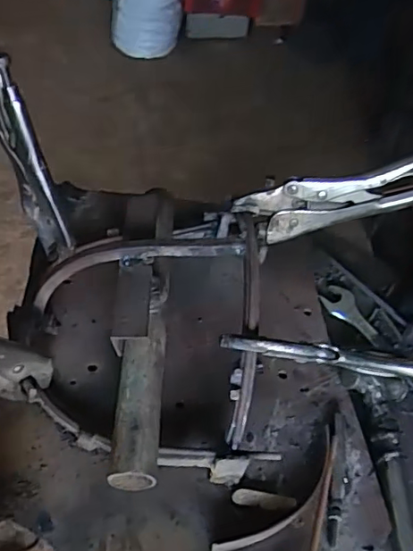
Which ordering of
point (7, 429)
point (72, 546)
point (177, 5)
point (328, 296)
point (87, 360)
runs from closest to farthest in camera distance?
point (72, 546)
point (7, 429)
point (87, 360)
point (328, 296)
point (177, 5)

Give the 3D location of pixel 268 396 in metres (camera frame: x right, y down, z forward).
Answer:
(0.054, 0.105, 0.481)

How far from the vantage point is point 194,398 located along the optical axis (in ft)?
1.517

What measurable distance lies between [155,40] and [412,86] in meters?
1.142

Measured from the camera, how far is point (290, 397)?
48.2 centimetres

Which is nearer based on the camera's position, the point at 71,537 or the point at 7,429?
the point at 71,537

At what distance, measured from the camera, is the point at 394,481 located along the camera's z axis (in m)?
0.437

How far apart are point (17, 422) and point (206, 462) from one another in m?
0.145

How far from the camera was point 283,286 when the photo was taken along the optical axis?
22.90 inches

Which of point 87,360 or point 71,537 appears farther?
point 87,360

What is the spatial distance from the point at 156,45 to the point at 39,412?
7.945 ft

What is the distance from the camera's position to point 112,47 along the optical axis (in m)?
2.668

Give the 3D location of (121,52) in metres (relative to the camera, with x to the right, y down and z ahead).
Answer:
(-0.389, -1.022, 2.635)

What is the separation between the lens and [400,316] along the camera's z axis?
569mm

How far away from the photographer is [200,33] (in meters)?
2.712

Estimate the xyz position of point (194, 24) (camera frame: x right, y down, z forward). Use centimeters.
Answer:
(-5.5, -116.6, 266.3)

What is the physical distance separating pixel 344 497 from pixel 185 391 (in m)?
0.151

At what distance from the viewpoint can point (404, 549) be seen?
408 mm

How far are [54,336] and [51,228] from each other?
0.306 ft

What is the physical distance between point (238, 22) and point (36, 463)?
2607 mm

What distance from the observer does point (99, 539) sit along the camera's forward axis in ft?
1.247

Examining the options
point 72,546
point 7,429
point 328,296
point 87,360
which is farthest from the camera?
point 328,296
